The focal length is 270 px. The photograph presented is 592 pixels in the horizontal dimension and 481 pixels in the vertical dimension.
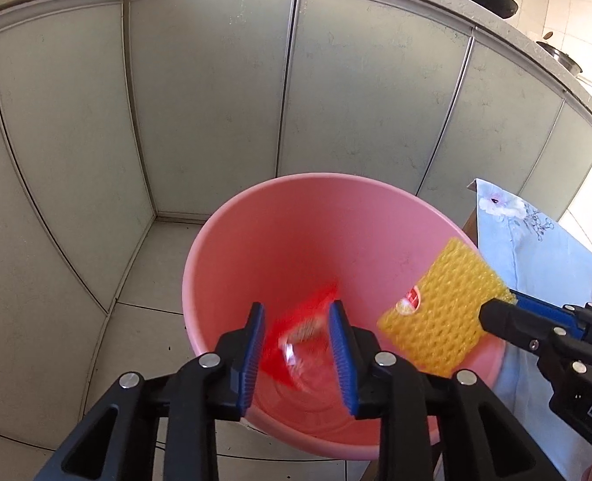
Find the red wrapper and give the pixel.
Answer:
(297, 335)

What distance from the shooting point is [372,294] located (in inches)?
12.15

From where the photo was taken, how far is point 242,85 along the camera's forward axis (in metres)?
0.514

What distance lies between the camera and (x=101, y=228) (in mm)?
500

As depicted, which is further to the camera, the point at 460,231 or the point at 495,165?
the point at 495,165

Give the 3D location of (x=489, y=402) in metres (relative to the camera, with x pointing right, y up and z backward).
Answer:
(0.053, -0.045, -0.050)

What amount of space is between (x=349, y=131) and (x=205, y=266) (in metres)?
0.541

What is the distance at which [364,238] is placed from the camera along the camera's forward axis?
0.274m

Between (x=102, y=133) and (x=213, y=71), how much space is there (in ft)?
0.906

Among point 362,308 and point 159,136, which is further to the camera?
point 159,136

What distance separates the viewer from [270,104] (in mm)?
549

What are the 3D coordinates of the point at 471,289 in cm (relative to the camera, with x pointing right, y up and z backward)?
(9.4, -2.6, -12.2)

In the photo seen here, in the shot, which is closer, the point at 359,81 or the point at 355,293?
the point at 355,293

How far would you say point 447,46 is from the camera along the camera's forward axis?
0.411 m

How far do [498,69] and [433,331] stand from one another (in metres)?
0.684

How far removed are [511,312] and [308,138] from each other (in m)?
0.588

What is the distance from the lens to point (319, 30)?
0.425 metres

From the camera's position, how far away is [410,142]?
0.602m

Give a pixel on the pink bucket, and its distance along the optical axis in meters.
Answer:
(222, 251), 0.186 meters
